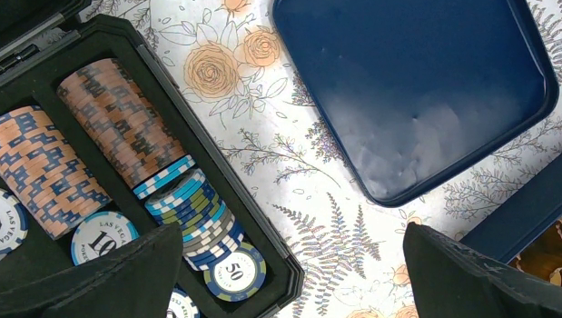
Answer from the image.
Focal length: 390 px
Give the pixel coordinates of a blue box. [539, 201]
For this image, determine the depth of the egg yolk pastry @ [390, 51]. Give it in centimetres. Not visible
Need depth of the spot at pixel [359, 307] from the camera. Give it in centimetres. 30.9
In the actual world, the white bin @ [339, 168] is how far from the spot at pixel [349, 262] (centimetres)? Can't see any white bin
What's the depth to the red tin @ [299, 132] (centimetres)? No red tin visible
distance camera the spot at pixel [354, 18]
Give it in centimetres. 30.2
Is the spot at pixel [68, 181] more in the foreground than the blue lid @ [413, 72]? True or false? True
